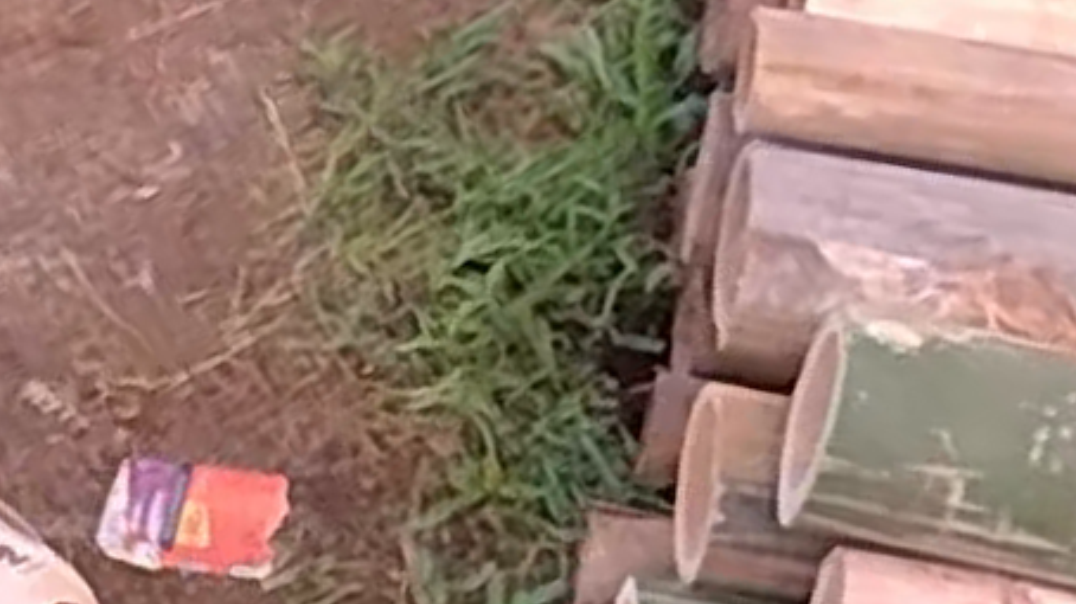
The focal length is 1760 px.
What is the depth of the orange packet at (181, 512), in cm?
88.8
